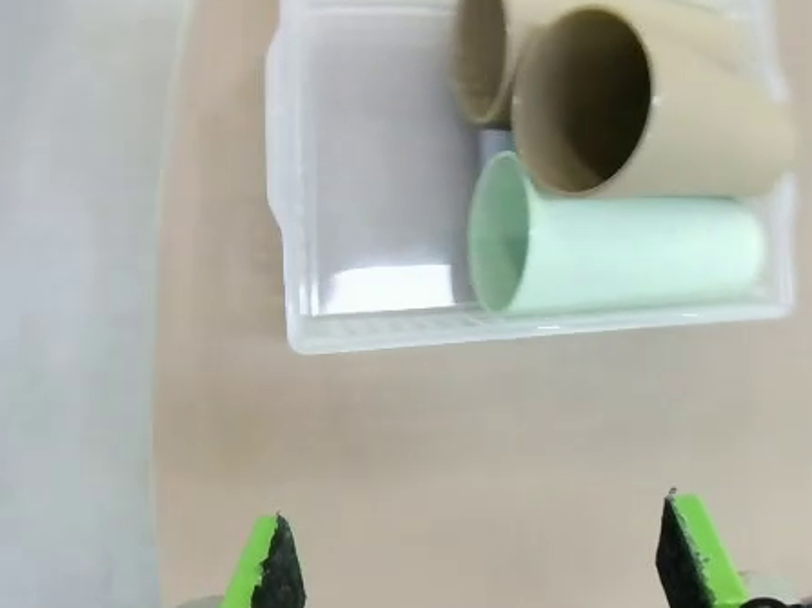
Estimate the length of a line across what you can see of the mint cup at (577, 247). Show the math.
Physical size ≈ 16.9 cm
Edge pixels: (469, 225), (754, 285)
Apparent size = √((754 − 469)² + (285 − 225)²) = 291 px
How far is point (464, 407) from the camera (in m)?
0.389
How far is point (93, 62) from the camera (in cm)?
84.1
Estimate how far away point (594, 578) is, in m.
0.416
